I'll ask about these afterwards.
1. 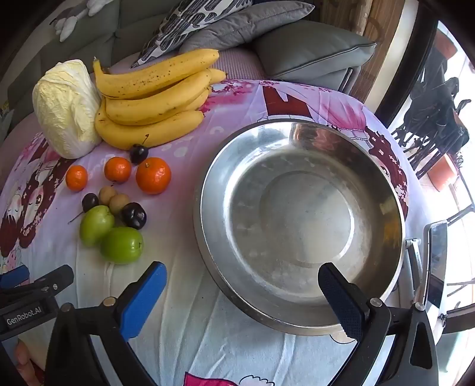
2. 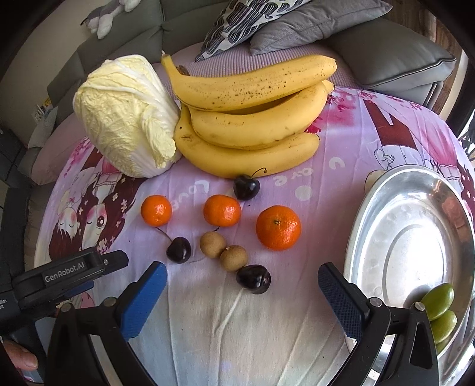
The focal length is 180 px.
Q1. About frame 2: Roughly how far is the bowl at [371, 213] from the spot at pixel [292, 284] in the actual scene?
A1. About 4.4 inches.

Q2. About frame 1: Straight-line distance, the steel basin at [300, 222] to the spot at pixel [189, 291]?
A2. About 5.6 inches.

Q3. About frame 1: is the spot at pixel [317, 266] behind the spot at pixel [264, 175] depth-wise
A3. Nope.

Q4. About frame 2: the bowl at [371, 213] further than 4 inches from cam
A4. Yep.

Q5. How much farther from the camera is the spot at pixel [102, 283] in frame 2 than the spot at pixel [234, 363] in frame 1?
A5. 3.3 inches.

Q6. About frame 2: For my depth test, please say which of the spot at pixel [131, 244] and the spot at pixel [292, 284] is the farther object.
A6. The spot at pixel [131, 244].

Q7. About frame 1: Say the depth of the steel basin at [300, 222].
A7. About 7.9 inches.

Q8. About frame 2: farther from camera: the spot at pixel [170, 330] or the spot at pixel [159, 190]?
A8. The spot at pixel [159, 190].

